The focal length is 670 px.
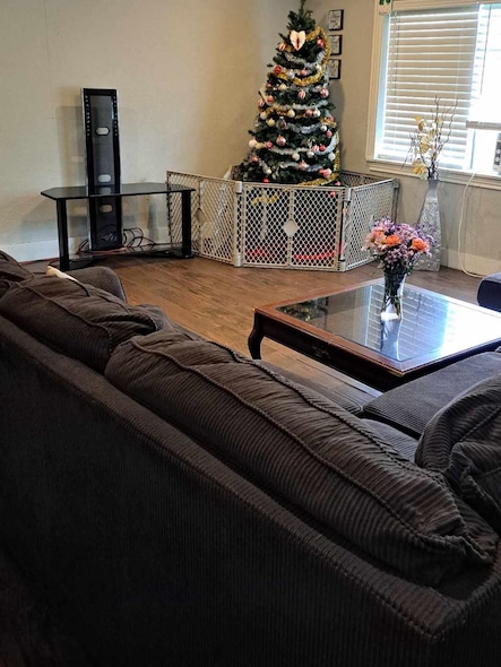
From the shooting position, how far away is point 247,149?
6.07 meters

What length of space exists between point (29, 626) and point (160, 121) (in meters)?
4.43

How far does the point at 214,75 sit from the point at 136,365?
192 inches

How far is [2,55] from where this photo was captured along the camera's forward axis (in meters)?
4.59

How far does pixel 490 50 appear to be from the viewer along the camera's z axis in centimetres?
473

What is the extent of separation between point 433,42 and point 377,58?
540 mm

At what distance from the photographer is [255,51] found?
5848 millimetres

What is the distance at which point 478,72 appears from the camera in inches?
190

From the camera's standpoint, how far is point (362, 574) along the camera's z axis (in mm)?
885

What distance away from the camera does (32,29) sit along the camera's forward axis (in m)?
4.66

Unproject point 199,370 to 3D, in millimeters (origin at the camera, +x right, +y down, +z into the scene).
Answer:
(-95, 68, 1271)

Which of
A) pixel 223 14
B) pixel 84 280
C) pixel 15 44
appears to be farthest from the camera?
pixel 223 14

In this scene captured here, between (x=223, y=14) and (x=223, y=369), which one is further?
(x=223, y=14)

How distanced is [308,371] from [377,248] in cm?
76

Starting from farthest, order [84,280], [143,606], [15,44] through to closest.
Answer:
[15,44] > [84,280] > [143,606]

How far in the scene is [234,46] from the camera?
571cm

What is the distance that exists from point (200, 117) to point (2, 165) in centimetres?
173

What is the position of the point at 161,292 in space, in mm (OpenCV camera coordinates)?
(-593, -278, 4504)

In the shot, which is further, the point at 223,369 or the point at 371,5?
the point at 371,5

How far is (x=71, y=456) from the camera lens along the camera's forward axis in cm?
148

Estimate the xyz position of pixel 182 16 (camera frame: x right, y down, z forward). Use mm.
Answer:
(-549, -2564, 5328)

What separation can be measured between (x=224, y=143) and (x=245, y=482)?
206 inches

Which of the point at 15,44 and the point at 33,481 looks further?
the point at 15,44
